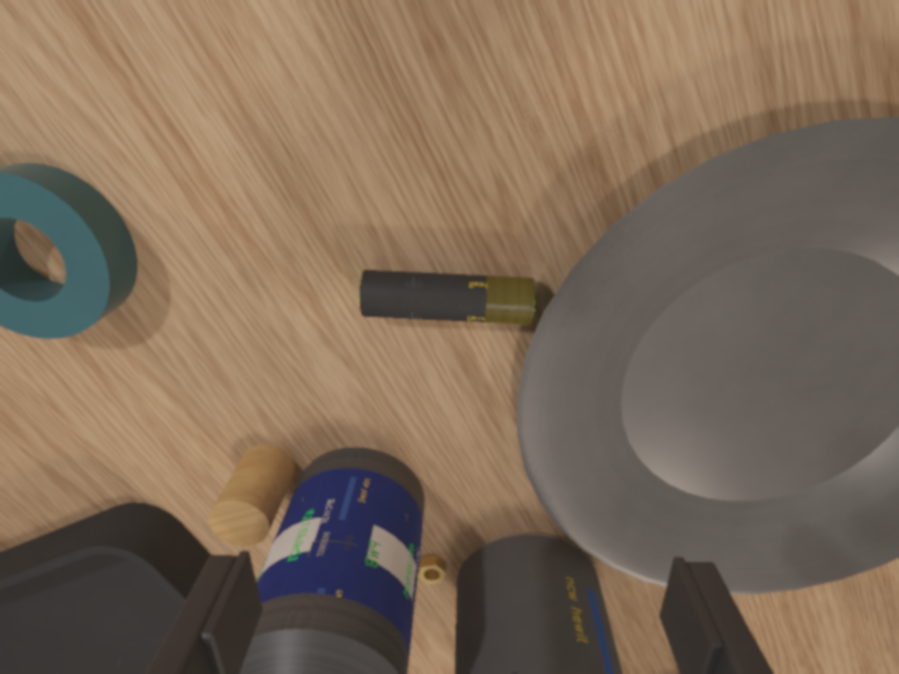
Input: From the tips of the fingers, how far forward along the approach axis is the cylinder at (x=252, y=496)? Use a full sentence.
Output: For the fingertips to be even with the cylinder at (x=252, y=496), the arm must advance 9.2 centimeters.
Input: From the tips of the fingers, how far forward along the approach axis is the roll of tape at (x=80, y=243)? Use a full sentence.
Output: For the fingertips to be even with the roll of tape at (x=80, y=243), the arm must advance 10.6 centimeters.
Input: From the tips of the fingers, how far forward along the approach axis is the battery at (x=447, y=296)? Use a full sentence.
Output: For the fingertips to be even with the battery at (x=447, y=296), the arm must advance 10.5 centimeters.
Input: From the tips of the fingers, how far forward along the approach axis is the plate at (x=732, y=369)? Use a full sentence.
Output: For the fingertips to be even with the plate at (x=732, y=369), the arm must advance 11.8 centimeters.
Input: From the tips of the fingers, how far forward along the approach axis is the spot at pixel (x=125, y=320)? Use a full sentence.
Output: For the fingertips to be even with the spot at pixel (x=125, y=320), the arm must advance 12.5 centimeters.
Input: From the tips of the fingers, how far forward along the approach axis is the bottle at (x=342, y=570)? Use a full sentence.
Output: For the fingertips to be even with the bottle at (x=342, y=570), the arm must advance 5.5 centimeters.
